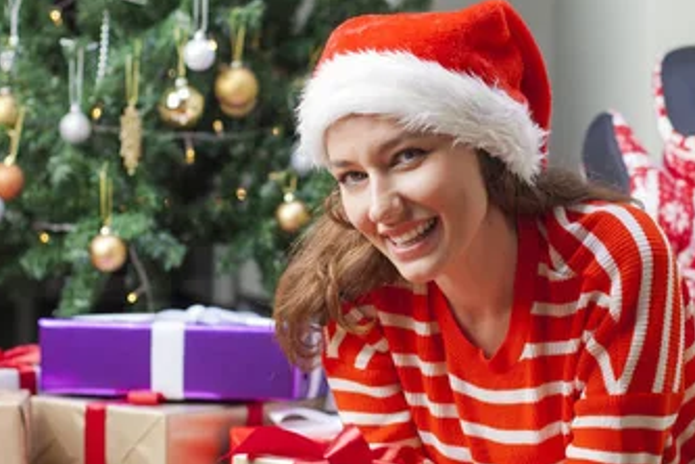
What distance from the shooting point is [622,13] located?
3.31 meters

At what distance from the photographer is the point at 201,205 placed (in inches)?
115

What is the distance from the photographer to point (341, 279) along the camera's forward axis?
1.71 m

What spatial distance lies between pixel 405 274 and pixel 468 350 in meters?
0.19

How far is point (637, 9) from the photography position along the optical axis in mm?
3229

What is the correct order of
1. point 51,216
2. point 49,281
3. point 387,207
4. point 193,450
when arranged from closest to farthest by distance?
1. point 387,207
2. point 193,450
3. point 51,216
4. point 49,281

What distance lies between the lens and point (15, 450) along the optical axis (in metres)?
2.30

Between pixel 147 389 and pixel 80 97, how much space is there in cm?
60

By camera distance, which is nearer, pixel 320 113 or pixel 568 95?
pixel 320 113

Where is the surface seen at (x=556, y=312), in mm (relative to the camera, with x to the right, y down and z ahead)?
(223, 86, 1642)

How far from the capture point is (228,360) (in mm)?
2417

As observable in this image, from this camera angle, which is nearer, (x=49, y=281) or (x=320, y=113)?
(x=320, y=113)

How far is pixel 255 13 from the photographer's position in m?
2.73

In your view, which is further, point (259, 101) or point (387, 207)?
point (259, 101)

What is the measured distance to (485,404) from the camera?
1.69 m

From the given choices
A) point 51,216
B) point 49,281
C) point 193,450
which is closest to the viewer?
point 193,450

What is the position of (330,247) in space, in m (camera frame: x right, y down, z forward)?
(-0.02, 0.02, 1.74)

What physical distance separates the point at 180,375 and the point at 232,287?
1.16 meters

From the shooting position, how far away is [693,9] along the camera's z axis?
3152mm

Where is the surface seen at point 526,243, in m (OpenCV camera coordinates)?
(0.19, 0.01, 1.67)

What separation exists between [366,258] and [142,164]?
1169 mm

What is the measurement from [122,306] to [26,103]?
0.67 metres

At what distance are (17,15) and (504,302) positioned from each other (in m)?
1.43
